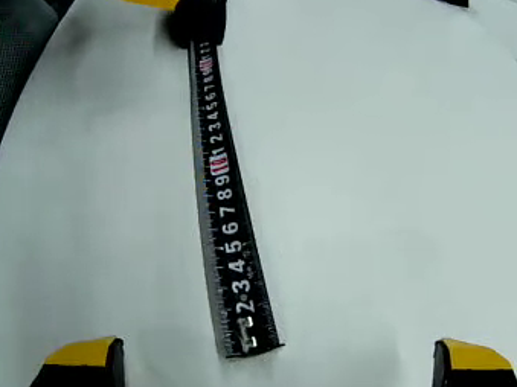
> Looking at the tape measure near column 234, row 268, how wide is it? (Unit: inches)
1.0 inches
